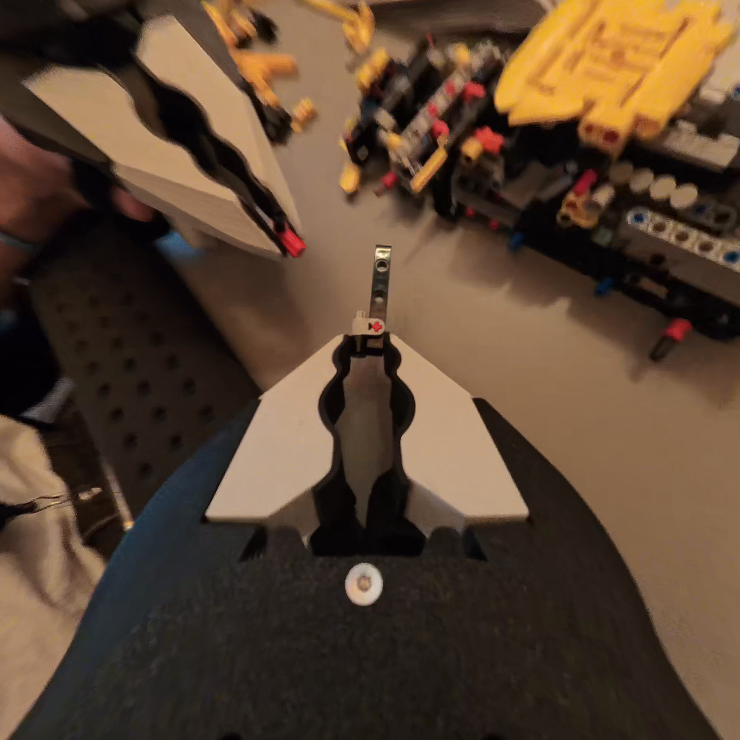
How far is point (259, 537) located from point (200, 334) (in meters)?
0.168

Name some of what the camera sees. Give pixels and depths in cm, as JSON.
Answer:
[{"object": "black beam", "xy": [379, 276], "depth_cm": 14.7}, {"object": "pin", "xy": [292, 243], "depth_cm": 12.8}]

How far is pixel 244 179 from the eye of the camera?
0.133 meters

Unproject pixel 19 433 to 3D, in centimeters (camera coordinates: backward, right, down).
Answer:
(-27.2, -30.8, 5.6)

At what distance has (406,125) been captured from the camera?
198 millimetres

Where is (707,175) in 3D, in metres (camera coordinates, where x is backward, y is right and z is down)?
(-0.120, 0.130, -0.075)

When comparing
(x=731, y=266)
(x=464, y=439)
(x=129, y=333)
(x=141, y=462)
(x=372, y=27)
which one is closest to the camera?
(x=464, y=439)

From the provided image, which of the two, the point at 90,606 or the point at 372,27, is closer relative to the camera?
the point at 90,606

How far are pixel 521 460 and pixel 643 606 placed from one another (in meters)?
0.031

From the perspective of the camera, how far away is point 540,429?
0.148 meters

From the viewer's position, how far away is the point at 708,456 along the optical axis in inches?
5.08

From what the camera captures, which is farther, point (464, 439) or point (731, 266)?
point (731, 266)

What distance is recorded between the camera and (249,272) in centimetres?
21.6

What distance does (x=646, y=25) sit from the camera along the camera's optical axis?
0.112m

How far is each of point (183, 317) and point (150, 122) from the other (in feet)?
0.330

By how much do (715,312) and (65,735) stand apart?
0.684 feet

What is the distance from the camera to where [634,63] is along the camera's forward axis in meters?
0.109

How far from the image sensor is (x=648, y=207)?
0.432 feet
